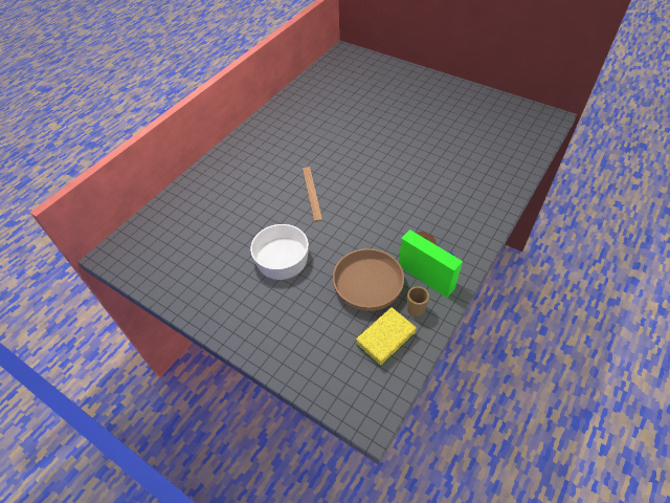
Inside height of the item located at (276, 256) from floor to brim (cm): 3.9
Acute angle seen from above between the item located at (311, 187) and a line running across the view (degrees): 79
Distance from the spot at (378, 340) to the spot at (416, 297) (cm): 12.8
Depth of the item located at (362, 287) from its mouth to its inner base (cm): 2.4
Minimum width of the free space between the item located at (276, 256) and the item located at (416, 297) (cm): 23.1
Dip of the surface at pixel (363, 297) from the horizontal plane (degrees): 0
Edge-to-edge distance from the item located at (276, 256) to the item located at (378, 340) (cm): 20.3
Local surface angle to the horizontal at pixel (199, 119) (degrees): 90
